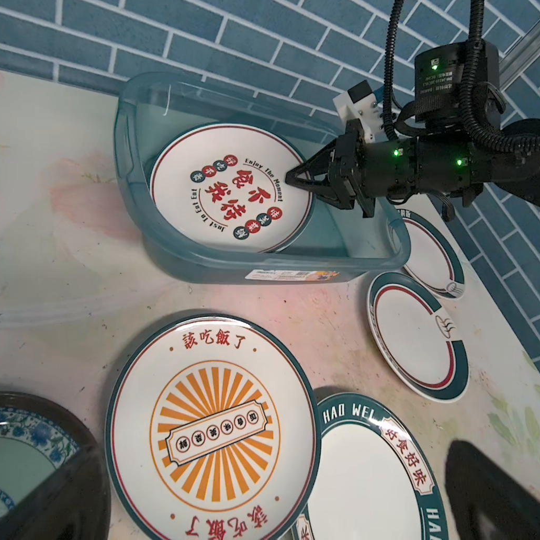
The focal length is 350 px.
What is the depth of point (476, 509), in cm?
7.6
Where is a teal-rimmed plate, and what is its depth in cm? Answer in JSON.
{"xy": [375, 497], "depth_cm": 34.9}
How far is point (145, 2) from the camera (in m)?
0.427
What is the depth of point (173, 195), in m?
0.392
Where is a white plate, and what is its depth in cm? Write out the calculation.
Pixel: (211, 427)
Endpoints: (106, 427), (317, 427)
Size in the image = 317 - 106 = 211 px
Actual size ≈ 18.3 cm
Depth = focal length · actual size / size in the image = 350 · 18.3 / 211 = 30.4 cm
